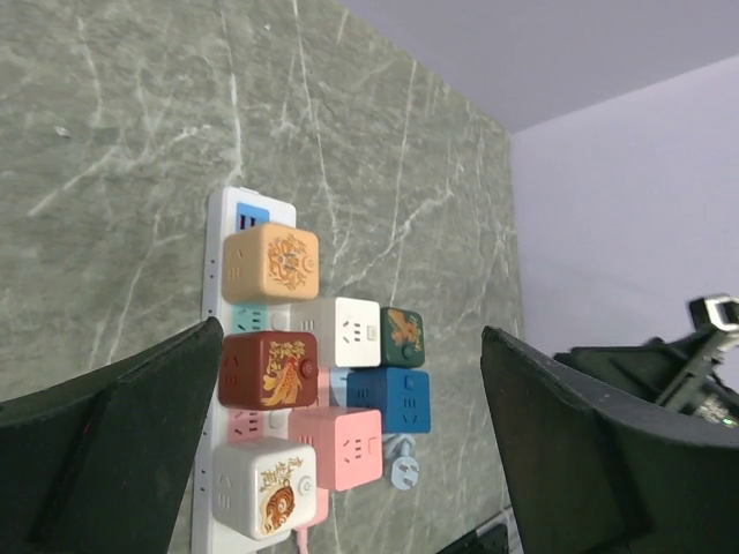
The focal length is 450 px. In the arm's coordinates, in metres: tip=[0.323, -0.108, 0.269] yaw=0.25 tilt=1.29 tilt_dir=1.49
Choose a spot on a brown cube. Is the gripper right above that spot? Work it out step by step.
Brown cube: at (268, 366)
Spot straight below the gripper: (87, 364)
Gap right in the image ≈ 0.090 m
Gap up in the image ≈ 0.001 m
Image right, in the arm's axes = (cos(yaw), sin(yaw)) = (cos(0.25), sin(0.25)) = (0.969, 0.247)
Image up, in the arm's axes = (-sin(yaw), cos(yaw)) = (-0.247, 0.969)
Move = gap right × image right + gap up × image up = 0.090 × (0.969, 0.247) + 0.001 × (-0.247, 0.969) = (0.087, 0.023) m
New position = tip + move = (0.323, -0.108) + (0.087, 0.023) = (0.410, -0.085) m
Distance to move = √(0.087² + 0.023²) = 0.090 m
Lined up (within 0.02 m)? 0.090 ≥ 0.02, so no
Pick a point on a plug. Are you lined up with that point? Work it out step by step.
Plug: at (262, 476)
Spot straight below the gripper: (87, 364)
Gap right in the image ≈ 0.093 m
Gap up in the image ≈ -0.072 m
Image right, in the arm's axes = (cos(yaw), sin(yaw)) = (cos(0.25), sin(0.25)) = (0.969, 0.247)
Image up, in the arm's axes = (-sin(yaw), cos(yaw)) = (-0.247, 0.969)
Move = gap right × image right + gap up × image up = 0.093 × (0.969, 0.247) + (-0.072) × (-0.247, 0.969) = (0.108, -0.047) m
New position = tip + move = (0.323, -0.108) + (0.108, -0.047) = (0.431, -0.155) m
Distance to move = √(0.108² + (-0.047)²) = 0.118 m
Lined up (within 0.02 m)? 0.118 ≥ 0.02, so no
